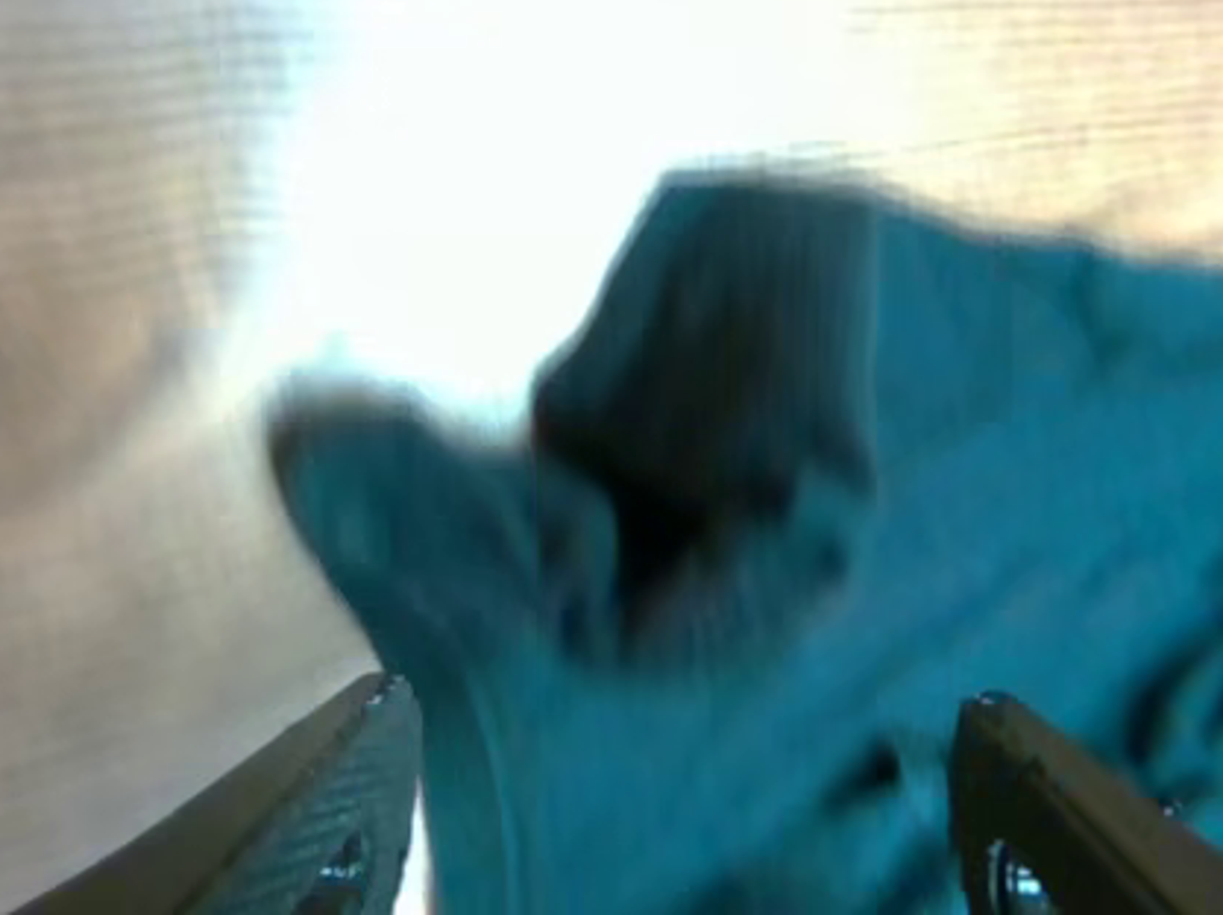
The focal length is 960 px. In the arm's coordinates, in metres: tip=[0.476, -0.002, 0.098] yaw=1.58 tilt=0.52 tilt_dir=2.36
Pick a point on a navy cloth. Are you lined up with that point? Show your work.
Navy cloth: pixel (1201, 502)
Where the gripper would land: (491, 510)
Error right in the picture ≈ 0.198 m
Error up in the picture ≈ -0.013 m
Picture right, in the arm's axes = (cos(yaw), sin(yaw)) = (cos(1.58), sin(1.58)) = (-0.009, 1.000)
Picture up, in the arm's axes = (-sin(yaw), cos(yaw)) = (-1.000, -0.009)
Move = error right × picture right + error up × picture up = 0.198 × (-0.009, 1.000) + (-0.013) × (-1.000, -0.009) = (0.011, 0.198) m
New position = tip + move = (0.476, -0.002) + (0.011, 0.198) = (0.487, 0.196) m
Distance to move = √(0.011² + 0.198²) = 0.198 m
Lined up (within 0.02 m)? 0.198 ≥ 0.02, so no
